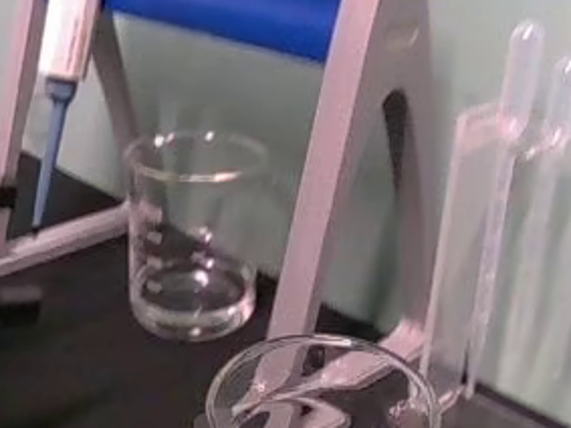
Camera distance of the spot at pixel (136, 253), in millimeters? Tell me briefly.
Along the camera's viewing axis, the spot at pixel (136, 253) is 513 mm out.
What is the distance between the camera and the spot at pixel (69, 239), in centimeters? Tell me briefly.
The z-distance from the camera to the spot at pixel (69, 239) is 62.6 cm.
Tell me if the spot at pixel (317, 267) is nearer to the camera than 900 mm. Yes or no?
Yes
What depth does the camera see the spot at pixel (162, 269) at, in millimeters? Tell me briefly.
The spot at pixel (162, 269) appears at a camera distance of 507 mm.
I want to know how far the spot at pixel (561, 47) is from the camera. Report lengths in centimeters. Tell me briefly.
From the viewpoint of this photo, the spot at pixel (561, 47) is 41.4 cm away.
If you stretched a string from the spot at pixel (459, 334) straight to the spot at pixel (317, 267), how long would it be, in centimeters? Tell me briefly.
From the spot at pixel (459, 334) to the spot at pixel (317, 267) it is 12.0 cm.
